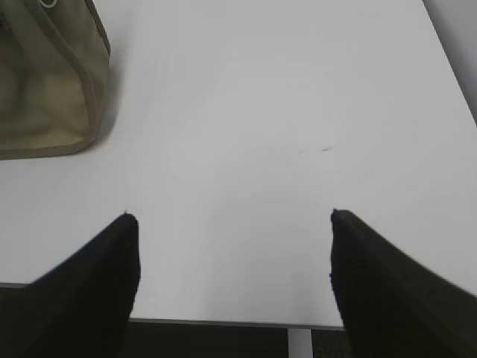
fingertips to the bag at pixel <55, 50> along approach axis: 238 mm
the bag at pixel <55, 50> lateral offset from jaws: Left 153 mm
up-down alignment to the bag at pixel <55, 50>, tool frame: Up 32 mm
